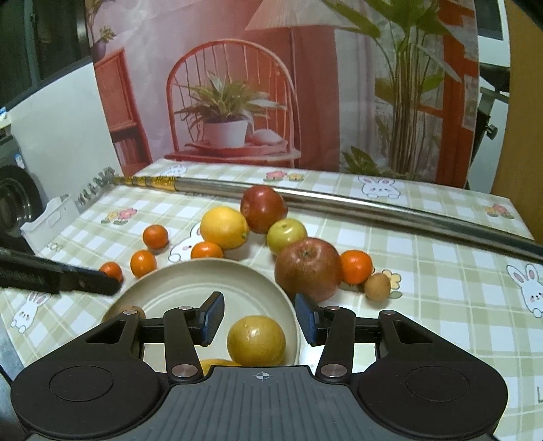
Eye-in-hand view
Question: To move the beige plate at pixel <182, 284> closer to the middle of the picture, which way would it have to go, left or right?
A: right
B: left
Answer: A

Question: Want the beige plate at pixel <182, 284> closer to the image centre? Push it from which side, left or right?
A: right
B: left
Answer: B

